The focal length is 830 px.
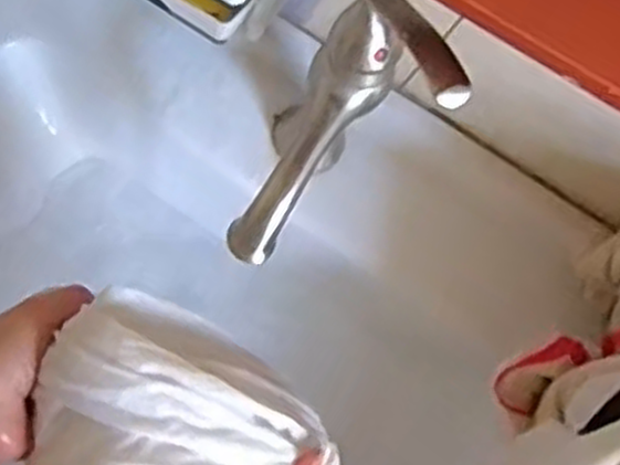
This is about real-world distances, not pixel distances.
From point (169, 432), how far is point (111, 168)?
0.346m

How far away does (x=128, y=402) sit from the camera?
1.364 ft

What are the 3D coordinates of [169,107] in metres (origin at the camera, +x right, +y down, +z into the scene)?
(-0.110, -0.098, 0.639)

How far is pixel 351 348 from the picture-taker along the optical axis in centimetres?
69.6

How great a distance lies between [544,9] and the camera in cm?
40.7

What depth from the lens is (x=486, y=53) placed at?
0.627 m

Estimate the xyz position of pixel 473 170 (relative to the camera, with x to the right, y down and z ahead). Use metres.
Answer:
(0.116, -0.049, 0.671)

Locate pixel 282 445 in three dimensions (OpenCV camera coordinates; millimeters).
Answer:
(-18, 109, 453)

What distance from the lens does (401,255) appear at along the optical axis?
69.0cm

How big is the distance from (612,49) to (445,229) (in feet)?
0.941

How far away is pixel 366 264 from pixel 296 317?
0.071 meters

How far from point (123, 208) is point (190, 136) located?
0.346 ft

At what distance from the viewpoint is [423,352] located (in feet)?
2.225

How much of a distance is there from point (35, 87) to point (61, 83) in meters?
0.024

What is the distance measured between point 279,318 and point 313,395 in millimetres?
65

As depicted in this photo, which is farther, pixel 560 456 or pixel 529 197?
pixel 529 197

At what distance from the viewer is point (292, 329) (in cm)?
70.5

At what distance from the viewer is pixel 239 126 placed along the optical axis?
655 millimetres

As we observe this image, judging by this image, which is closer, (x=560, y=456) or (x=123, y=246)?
(x=560, y=456)

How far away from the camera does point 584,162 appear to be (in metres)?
0.637
